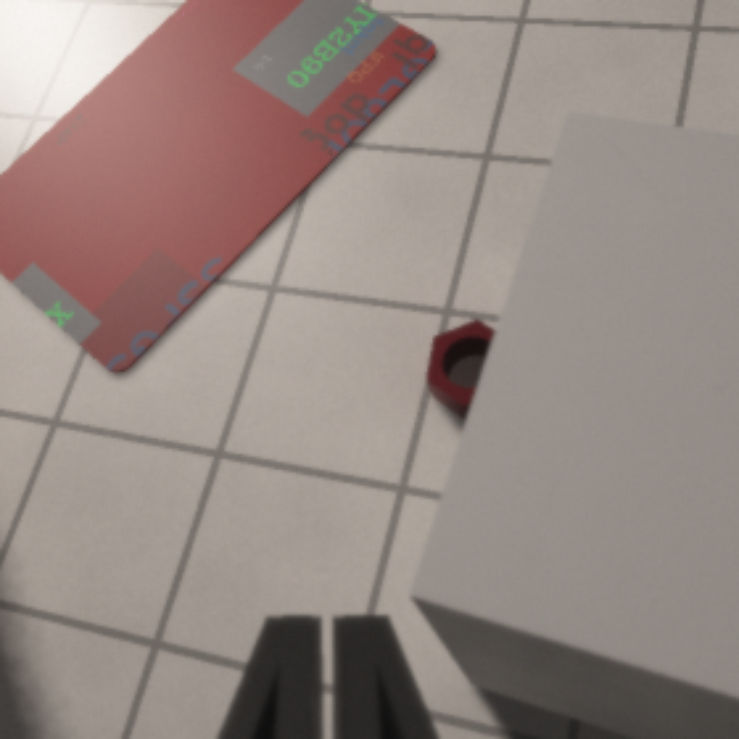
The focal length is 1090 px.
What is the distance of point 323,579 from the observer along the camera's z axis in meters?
0.165

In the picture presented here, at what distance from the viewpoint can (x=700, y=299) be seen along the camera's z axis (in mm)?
117

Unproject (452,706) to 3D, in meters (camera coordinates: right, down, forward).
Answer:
(0.011, 0.047, 0.153)

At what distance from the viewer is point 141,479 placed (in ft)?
0.584

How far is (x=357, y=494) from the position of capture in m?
0.169

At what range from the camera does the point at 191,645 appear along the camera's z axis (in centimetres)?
16.4

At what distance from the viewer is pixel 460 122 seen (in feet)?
0.642

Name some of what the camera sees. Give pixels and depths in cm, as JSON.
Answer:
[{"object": "block", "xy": [679, 439], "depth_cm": 11.1}, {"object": "card", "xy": [188, 151], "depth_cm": 20.5}, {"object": "nut", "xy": [449, 354], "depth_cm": 17.1}]

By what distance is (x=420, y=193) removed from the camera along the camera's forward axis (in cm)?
19.1

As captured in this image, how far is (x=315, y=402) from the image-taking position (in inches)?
6.99

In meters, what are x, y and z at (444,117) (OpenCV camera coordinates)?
(0.014, -0.046, 0.197)
